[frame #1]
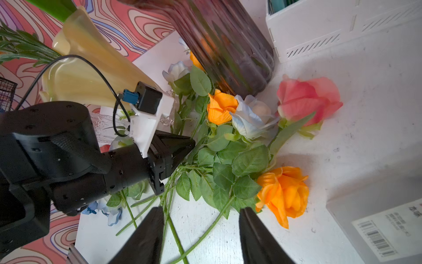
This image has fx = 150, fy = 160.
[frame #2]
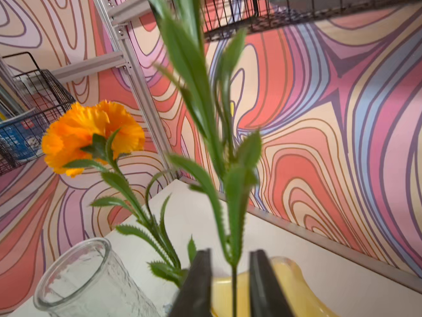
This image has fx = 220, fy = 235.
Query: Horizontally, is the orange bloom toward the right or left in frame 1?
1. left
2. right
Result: 2
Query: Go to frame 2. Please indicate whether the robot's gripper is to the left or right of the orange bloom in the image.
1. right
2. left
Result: 1
